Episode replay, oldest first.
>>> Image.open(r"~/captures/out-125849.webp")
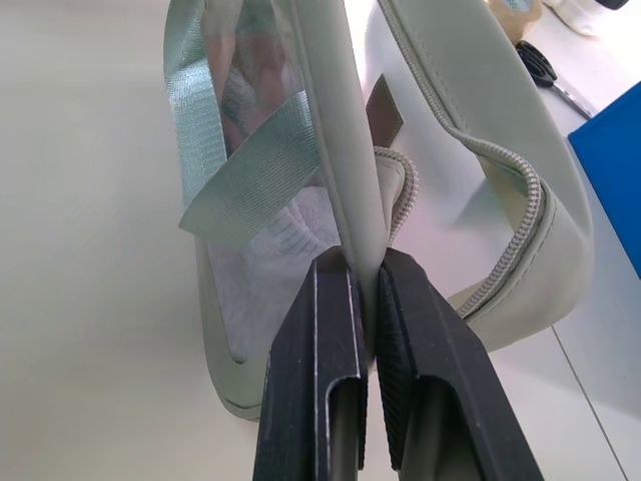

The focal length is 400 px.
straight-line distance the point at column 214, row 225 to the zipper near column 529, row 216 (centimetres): 9.7
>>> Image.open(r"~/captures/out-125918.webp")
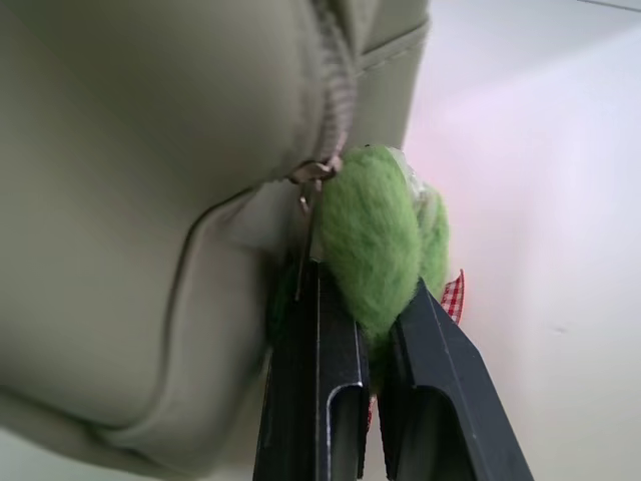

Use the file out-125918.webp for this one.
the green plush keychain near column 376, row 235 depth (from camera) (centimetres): 6.4
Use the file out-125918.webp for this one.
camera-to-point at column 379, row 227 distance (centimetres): 6.4
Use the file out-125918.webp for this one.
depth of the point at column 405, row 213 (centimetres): 6.6
